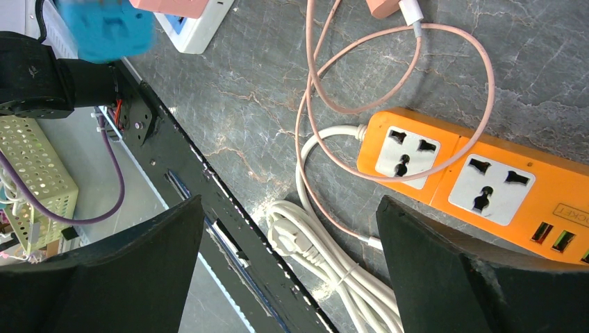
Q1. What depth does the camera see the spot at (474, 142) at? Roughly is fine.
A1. 17cm

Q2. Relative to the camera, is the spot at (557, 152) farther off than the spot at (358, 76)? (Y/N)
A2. N

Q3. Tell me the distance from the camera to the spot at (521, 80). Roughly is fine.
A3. 17cm

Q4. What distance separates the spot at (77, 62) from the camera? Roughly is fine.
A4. 38cm

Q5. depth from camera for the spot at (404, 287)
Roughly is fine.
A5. 11cm

